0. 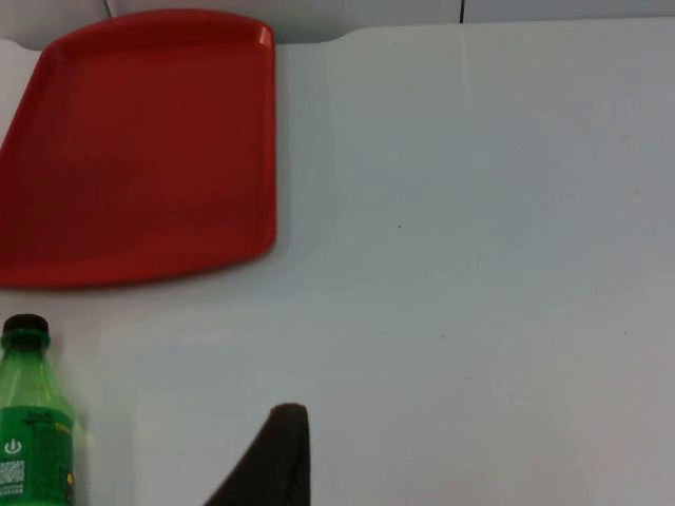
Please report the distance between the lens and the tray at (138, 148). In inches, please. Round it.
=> It's about 24 inches away.
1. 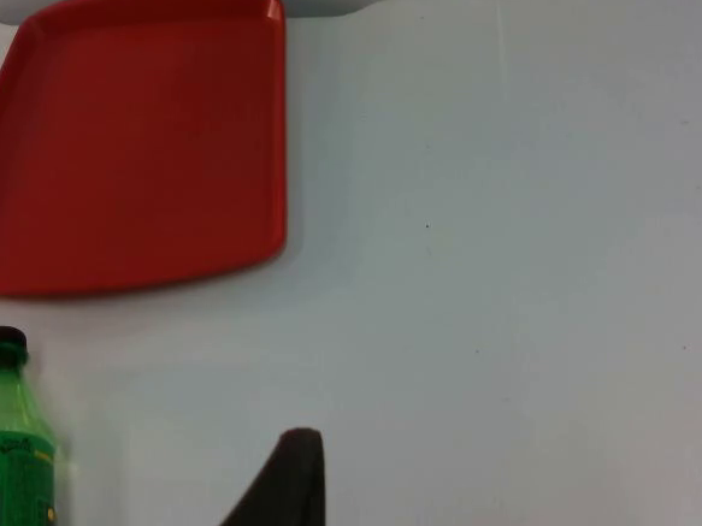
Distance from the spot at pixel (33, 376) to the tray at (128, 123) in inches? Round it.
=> It comes to 10 inches.
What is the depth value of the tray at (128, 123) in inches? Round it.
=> It's roughly 25 inches from the lens.
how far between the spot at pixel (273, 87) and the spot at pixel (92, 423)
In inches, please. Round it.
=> 13 inches or so.
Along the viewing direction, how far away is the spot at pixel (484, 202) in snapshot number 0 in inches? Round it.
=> Around 21 inches.
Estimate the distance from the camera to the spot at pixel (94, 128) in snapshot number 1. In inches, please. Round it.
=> I'd say 25 inches.
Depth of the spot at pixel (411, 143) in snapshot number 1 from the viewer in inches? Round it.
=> Somewhere near 23 inches.
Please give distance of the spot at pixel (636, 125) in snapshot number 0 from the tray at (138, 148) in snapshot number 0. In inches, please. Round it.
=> Roughly 18 inches.
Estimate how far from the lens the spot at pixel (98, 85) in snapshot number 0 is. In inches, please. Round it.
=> The spot at pixel (98, 85) in snapshot number 0 sits about 27 inches away.
